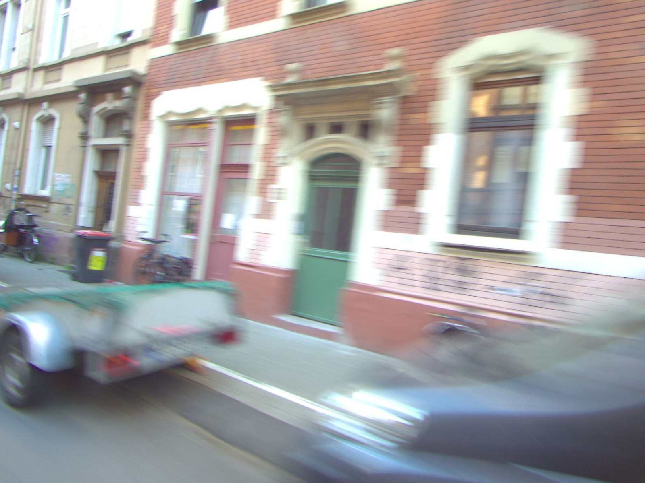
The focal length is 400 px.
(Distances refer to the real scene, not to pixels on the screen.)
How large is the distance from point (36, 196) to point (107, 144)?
12.2 ft

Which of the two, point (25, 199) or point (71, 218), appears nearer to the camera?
point (71, 218)

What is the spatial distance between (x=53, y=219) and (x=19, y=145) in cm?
316

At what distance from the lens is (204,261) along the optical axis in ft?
26.4

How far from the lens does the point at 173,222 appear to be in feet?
29.9

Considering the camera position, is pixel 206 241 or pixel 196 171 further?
pixel 196 171

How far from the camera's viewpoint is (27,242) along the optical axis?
35.3 feet

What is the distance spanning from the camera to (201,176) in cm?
883

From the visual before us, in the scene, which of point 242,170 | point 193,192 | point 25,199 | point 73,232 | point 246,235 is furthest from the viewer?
point 25,199

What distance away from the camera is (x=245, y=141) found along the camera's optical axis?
26.0 feet

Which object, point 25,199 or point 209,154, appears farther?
point 25,199

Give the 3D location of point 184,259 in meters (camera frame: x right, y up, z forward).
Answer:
(-2.75, -0.33, 7.81)

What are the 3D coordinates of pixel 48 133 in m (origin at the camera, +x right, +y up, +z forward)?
(-8.21, 3.06, 12.19)

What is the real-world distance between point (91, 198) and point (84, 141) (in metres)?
1.41

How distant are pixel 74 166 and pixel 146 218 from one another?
11.7 feet

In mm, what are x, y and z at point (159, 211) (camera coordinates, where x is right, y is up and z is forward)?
(-3727, 627, 9051)

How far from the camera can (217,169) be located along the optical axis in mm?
8124

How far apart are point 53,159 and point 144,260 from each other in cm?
537

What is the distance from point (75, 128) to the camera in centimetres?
1090

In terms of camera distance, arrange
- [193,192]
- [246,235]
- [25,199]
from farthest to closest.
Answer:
[25,199]
[193,192]
[246,235]

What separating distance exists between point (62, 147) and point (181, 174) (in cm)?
455

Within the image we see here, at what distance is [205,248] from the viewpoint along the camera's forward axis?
8049 mm

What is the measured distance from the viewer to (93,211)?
34.7 ft
